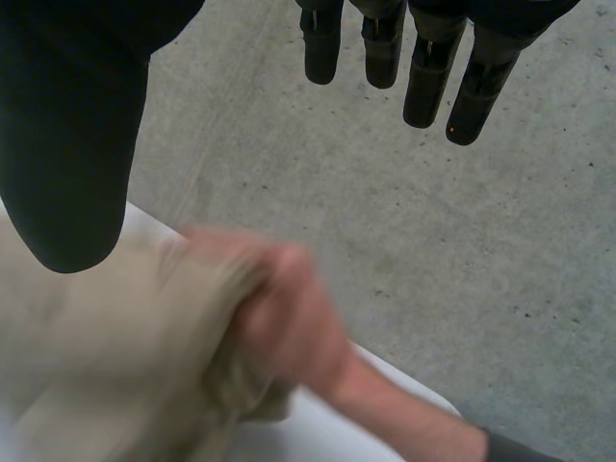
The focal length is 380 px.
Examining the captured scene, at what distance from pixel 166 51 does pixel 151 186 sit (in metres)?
0.254

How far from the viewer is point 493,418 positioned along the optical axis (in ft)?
2.251

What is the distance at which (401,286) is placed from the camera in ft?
2.237

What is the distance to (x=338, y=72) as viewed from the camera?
0.641 metres

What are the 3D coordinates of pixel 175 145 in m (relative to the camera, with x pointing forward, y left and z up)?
(0.727, 0.247, 0.158)

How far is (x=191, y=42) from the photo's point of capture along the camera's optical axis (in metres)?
0.686

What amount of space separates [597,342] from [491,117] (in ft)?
1.363

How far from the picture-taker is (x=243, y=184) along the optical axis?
2.335ft

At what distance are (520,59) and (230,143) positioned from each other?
496 mm

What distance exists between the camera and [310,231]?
0.700 m

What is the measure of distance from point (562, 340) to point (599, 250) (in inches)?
6.41

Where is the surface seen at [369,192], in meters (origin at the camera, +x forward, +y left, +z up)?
(0.666, -0.113, 0.063)

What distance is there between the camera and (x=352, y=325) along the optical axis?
2.339 ft

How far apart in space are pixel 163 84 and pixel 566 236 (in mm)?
755

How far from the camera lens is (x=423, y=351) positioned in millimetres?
693

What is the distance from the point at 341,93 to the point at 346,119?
4.4 centimetres

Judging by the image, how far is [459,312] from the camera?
668 mm

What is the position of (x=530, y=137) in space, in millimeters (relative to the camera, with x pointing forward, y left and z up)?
(596, -358, 144)
